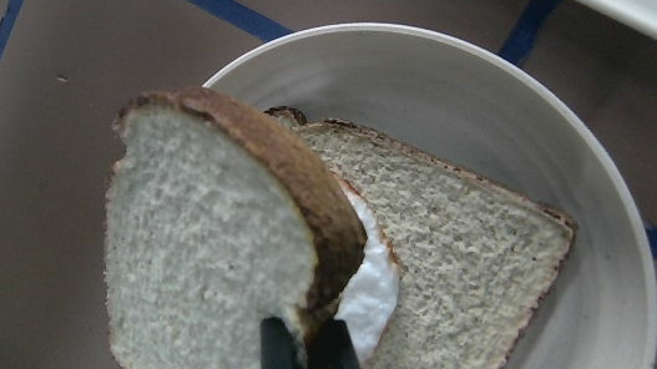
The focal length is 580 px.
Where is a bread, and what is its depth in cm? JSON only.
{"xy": [234, 231], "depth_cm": 14.9}
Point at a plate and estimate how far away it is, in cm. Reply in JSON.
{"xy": [436, 91], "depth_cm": 21.5}
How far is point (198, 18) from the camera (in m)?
0.272
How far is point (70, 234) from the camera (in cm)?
30.6
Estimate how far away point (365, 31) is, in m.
0.210
